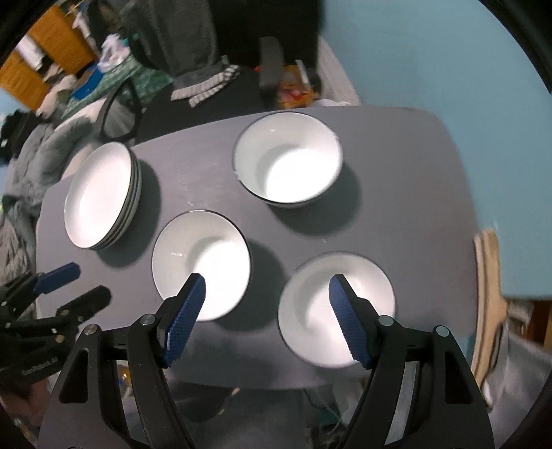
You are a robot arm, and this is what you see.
Operator: what is distance of the plates at (103, 196) to the camera
Round it.
Robot: About 0.27 metres.
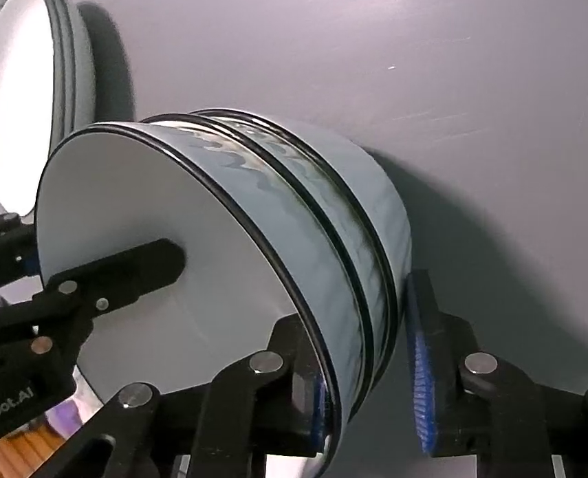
Operator: what is distance of the grey table at (523, 40) to the camera
Round it.
Robot: About 0.12 metres.
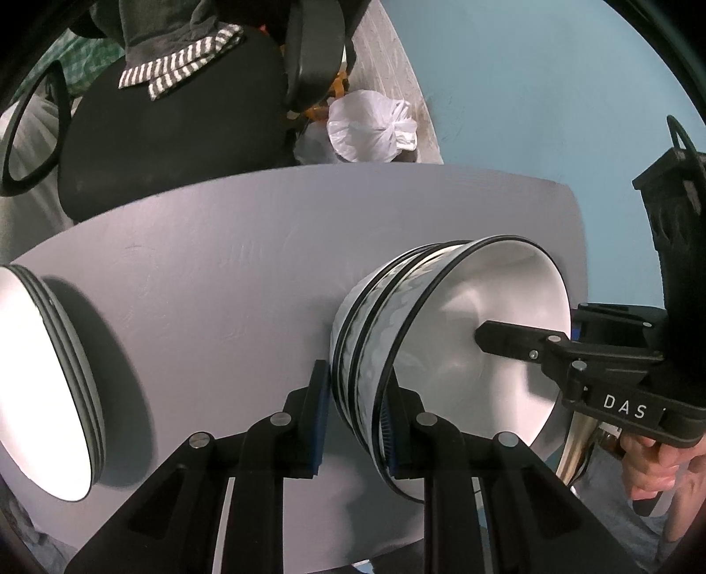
Operator: what is distance of the grey round table at (221, 274) to the camera
Round it.
Robot: About 0.14 metres.
